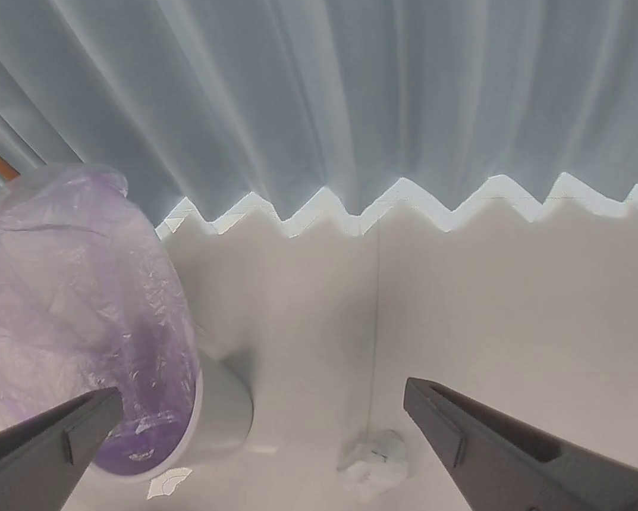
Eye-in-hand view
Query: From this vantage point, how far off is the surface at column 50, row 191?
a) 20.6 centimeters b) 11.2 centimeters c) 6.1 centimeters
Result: a)
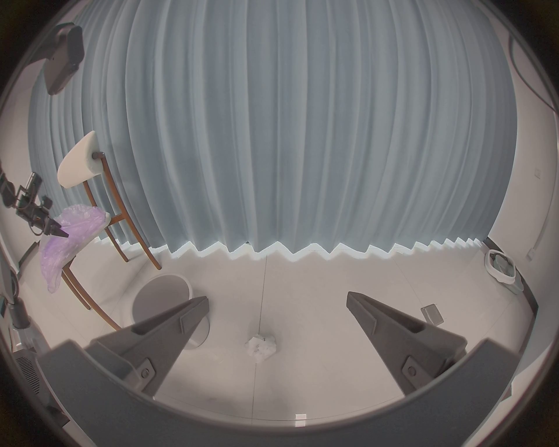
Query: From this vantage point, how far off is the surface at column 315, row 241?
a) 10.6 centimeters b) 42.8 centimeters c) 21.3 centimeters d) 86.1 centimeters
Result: d)
